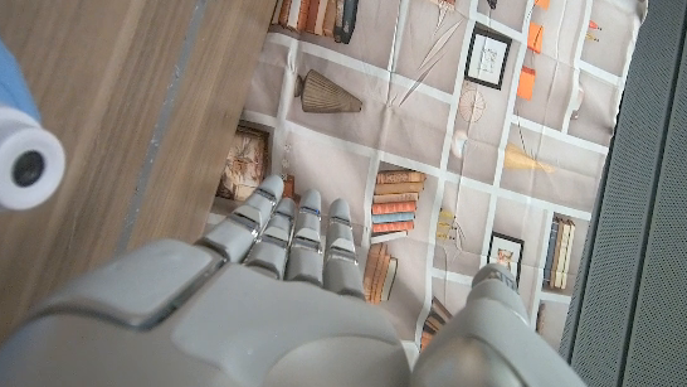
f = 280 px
<question>If I'm looking through this camera, how far away is the surface at (320, 17)?
[1] 55.7 cm
[2] 82.2 cm</question>
<answer>1</answer>
<question>Next, the distance between the surface at (19, 296) and the surface at (61, 241).
[1] 1.0 cm
[2] 1.5 cm
[3] 3.5 cm
[4] 2.3 cm</question>
<answer>3</answer>
<question>Can you measure the surface at (320, 17) to the surface at (433, 314)?
[1] 60.3 cm
[2] 37.1 cm</question>
<answer>1</answer>
<question>Find the depth of the surface at (79, 256).
[1] 43.2 cm
[2] 9.6 cm
[3] 91.6 cm
[4] 20.4 cm</question>
<answer>4</answer>
<question>what is distance of the surface at (433, 314) to the camera
[1] 59.2 cm
[2] 35.7 cm</question>
<answer>1</answer>
<question>Report the depth value at the surface at (19, 296).
[1] 26.5 cm
[2] 16.2 cm
[3] 43.3 cm
[4] 70.7 cm</question>
<answer>2</answer>
